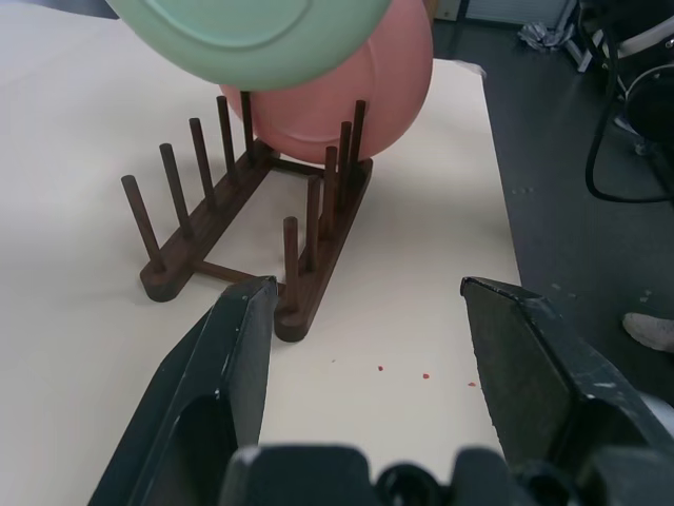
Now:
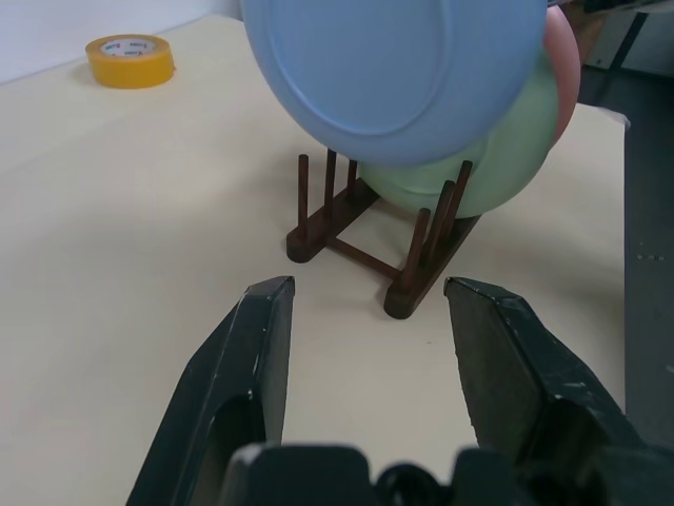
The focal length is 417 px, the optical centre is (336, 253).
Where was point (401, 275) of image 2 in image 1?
[285, 291]
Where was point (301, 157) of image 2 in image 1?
[125, 180]
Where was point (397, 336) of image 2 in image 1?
[295, 364]
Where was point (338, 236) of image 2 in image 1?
[206, 258]
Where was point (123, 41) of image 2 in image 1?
out of view
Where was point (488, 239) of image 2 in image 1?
[374, 223]
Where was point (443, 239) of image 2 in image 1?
[326, 236]
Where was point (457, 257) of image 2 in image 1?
[346, 251]
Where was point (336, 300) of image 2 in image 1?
hidden
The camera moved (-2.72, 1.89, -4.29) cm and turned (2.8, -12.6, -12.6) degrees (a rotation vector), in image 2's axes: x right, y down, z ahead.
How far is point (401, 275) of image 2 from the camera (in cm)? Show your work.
Same point in image 1: (285, 291)
Lens distortion: small
Corrected for the turn = (285, 291) rotated by (-2.8, 12.6, 12.6) degrees = (367, 309)
Disparity in x = 367 − 401 = -34 px
Pixels from centre = 367 − 336 = 31 px
Depth = (focal length × move right − pixels from centre × move ahead) / disparity = (417 × (-2.72) − 31 × (-4.29)) / (-34) = (-1134.24 − (-132.99)) / (-34) = -1001.25 / (-34) = 29.4 cm
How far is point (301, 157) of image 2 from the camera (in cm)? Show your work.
Same point in image 1: (125, 180)
Lens distortion: small
Corrected for the turn = (125, 180) rotated by (-2.8, 12.6, 12.6) degrees = (247, 175)
Disparity in x = 247 − 301 = -54 px
Pixels from centre = 247 − 336 = -89 px
Depth = (focal length × move right − pixels from centre × move ahead) / disparity = (417 × (-2.72) − (-89) × (-4.29)) / (-54) = (-1134.24 − 381.81) / (-54) = -1516.05 / (-54) = 28.1 cm
